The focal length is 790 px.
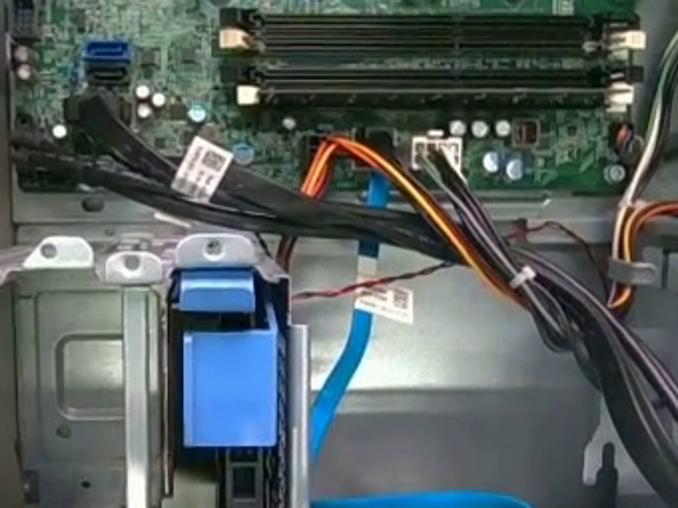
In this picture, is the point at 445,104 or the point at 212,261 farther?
the point at 445,104

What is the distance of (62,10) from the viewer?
0.963 feet

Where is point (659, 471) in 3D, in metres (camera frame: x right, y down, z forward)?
(0.088, 0.061, 0.233)

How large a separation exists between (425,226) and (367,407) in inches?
4.00

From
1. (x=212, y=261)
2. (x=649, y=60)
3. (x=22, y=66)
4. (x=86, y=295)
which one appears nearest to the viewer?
(x=212, y=261)

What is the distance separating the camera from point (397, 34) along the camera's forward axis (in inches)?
12.24

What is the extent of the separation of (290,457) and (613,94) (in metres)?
0.201

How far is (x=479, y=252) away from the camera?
0.272 metres

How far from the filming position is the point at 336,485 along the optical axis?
1.124 ft

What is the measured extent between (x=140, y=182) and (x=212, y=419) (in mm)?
102

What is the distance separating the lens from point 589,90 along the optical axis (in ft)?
1.014

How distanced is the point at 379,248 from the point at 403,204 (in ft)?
0.059

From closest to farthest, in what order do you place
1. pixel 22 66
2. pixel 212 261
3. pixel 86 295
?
pixel 212 261 < pixel 22 66 < pixel 86 295

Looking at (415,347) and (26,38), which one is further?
(415,347)

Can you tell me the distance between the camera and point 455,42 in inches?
12.36

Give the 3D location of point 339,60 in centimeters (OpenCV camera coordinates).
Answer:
(0.0, -7.4, 30.9)

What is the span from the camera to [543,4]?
0.326 metres

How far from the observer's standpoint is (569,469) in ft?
1.175

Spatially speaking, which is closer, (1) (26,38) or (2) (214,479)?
(2) (214,479)

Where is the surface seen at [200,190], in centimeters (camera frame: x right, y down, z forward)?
(-4.3, -2.0, 24.3)

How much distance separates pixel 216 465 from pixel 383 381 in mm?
170

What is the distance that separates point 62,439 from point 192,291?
0.184m

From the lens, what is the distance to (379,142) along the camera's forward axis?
0.296 meters
